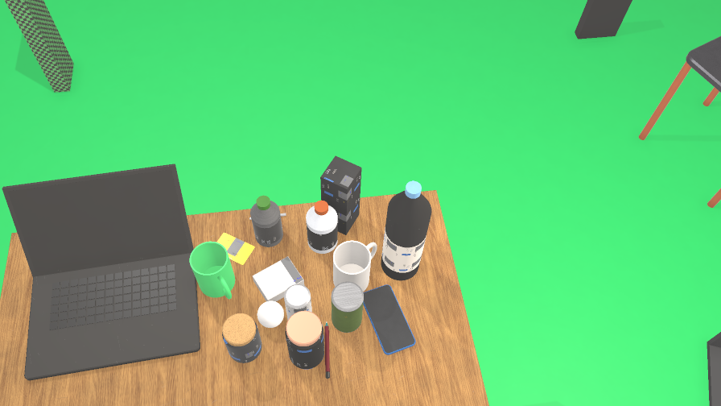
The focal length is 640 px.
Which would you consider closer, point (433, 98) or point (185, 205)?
point (185, 205)

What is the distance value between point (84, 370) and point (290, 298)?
0.456 metres

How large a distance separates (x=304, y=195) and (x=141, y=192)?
1.104 metres

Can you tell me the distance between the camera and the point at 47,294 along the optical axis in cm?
138.7

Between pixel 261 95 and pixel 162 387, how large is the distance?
5.389 feet

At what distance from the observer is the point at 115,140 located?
2.560 metres

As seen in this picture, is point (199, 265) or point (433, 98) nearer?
point (199, 265)

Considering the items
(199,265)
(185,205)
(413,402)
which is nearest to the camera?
(413,402)

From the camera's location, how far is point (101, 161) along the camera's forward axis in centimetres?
250.3

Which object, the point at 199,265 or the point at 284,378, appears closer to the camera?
the point at 284,378

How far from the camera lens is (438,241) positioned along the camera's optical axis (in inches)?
59.18

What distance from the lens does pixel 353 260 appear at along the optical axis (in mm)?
1445

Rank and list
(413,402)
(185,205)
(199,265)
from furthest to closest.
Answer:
1. (185,205)
2. (199,265)
3. (413,402)

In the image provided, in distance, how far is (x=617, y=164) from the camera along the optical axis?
8.442 feet

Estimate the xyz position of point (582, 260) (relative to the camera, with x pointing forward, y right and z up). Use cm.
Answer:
(233.1, 81.3, -21.0)

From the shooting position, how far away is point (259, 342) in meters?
1.307

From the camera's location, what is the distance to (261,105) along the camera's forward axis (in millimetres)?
2682

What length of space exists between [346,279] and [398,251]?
0.126 meters

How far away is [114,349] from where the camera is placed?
1326mm

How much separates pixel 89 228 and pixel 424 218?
2.383 ft

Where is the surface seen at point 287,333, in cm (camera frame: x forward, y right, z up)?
(121.7, -13.9, -24.8)

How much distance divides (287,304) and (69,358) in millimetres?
472

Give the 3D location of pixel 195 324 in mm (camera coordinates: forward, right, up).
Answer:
(1361, -351, -258)
